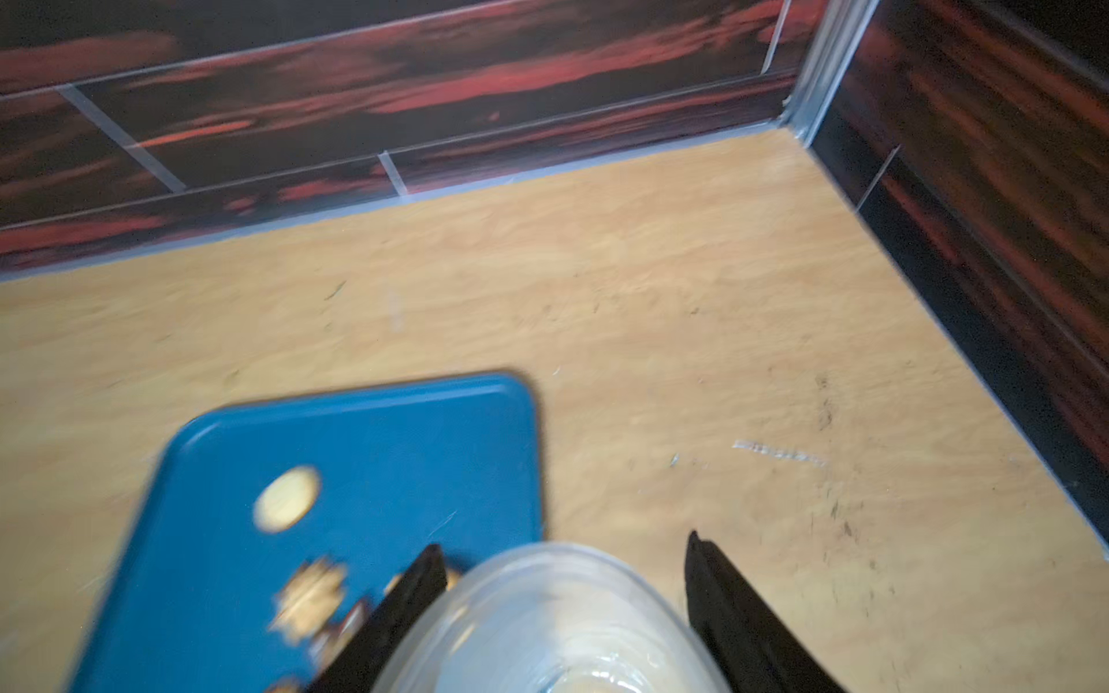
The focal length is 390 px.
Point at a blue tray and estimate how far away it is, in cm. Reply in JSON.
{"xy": [425, 453], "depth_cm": 30.7}
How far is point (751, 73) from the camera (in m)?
0.44
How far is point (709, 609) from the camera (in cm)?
8.2
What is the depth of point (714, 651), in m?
0.08
